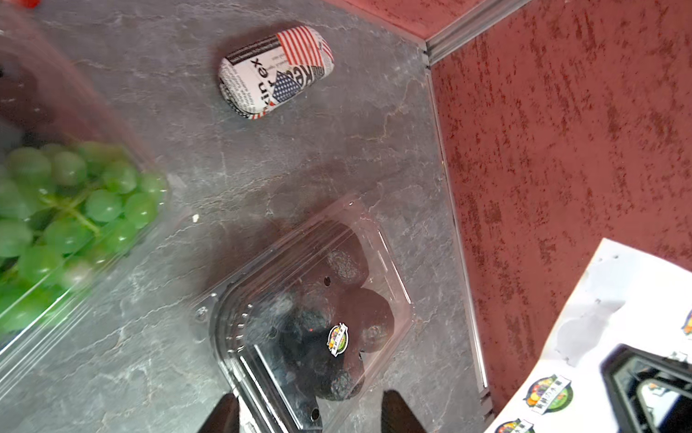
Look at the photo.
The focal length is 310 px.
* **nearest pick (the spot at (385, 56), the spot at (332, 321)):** The spot at (332, 321).
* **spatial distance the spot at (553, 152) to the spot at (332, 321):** 19.7 inches.
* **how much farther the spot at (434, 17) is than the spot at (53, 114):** 17.4 inches.
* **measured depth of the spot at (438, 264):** 21.1 inches.
